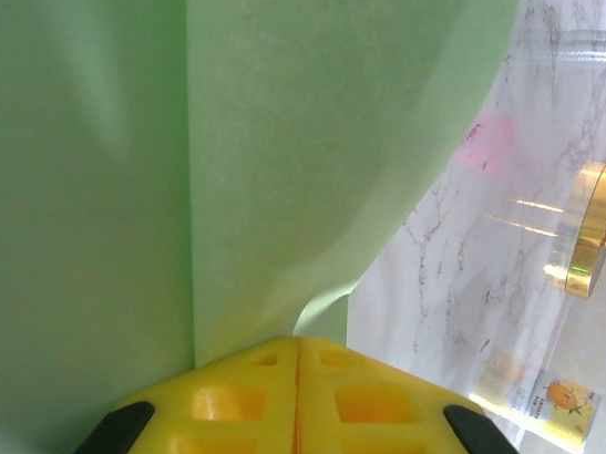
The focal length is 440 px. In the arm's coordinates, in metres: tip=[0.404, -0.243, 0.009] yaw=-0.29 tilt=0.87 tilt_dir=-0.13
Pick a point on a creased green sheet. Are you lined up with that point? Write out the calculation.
Creased green sheet: at (306, 126)
Spot straight below the gripper: (289, 354)
Gap right in the image ≈ 0.009 m
Gap up in the image ≈ 0.049 m
Image right, in the arm's axes = (cos(yaw), sin(yaw)) = (cos(-0.29), sin(-0.29)) = (0.958, -0.286)
Image up, in the arm's axes = (-sin(yaw), cos(yaw)) = (0.286, 0.958)
Move = gap right × image right + gap up × image up = 0.009 × (0.958, -0.286) + 0.049 × (0.286, 0.958) = (0.023, 0.044) m
New position = tip + move = (0.404, -0.243) + (0.023, 0.044) = (0.427, -0.199) m
Distance to move = √(0.023² + 0.044²) = 0.050 m
Lined up (within 0.02 m)? 0.050 ≥ 0.02, so no
